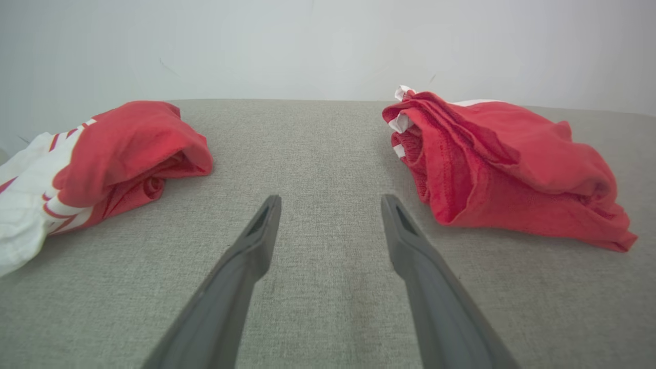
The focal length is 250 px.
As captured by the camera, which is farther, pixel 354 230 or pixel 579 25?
pixel 579 25

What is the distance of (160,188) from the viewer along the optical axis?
0.214 m

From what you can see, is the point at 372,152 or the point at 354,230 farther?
the point at 372,152

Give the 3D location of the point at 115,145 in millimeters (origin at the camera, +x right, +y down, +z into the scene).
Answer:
(-138, -32, 156)

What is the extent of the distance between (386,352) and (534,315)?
98 mm

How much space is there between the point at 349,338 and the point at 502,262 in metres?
0.120

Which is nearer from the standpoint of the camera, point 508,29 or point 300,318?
point 300,318

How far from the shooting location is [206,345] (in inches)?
2.16

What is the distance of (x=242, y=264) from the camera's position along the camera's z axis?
74mm

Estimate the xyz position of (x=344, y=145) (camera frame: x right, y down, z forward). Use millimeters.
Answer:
(17, -54, 271)

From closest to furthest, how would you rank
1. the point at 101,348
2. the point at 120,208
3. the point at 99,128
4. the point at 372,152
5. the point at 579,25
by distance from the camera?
1. the point at 101,348
2. the point at 99,128
3. the point at 120,208
4. the point at 372,152
5. the point at 579,25

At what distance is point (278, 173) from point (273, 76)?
1.313ft

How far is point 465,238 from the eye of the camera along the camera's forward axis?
185 mm

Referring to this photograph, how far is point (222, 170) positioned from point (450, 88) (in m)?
0.560

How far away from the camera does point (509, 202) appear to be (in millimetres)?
164

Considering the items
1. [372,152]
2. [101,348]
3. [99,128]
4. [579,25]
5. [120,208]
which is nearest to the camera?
[101,348]

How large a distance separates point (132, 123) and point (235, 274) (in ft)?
0.542

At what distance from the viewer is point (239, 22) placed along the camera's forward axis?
0.483 meters

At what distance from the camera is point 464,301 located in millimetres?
63

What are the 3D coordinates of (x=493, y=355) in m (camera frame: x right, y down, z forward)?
(0.035, 0.034, 0.051)

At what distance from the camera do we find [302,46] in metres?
0.513

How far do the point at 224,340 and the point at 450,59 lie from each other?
65.3cm

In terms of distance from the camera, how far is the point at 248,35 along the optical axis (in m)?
0.497
